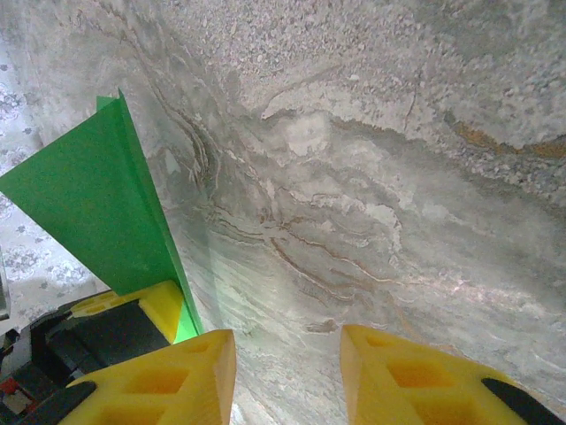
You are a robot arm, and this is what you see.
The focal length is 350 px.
(1) which one closer to camera, the spot at pixel (26, 145) or the spot at pixel (312, 142)?
Solution: the spot at pixel (312, 142)
(2) Camera-to-spot at pixel (102, 348) range? (in inches)
Solution: roughly 7.2 in
(3) Is the spot at pixel (13, 70) nearer to the camera than the spot at pixel (149, 111), or the other way round?
Solution: the spot at pixel (149, 111)
